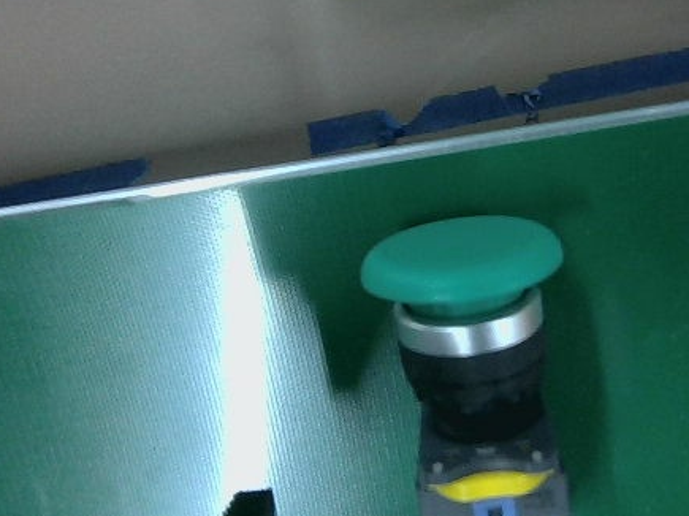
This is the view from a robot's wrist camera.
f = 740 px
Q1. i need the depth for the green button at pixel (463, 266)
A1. about 0.149 metres

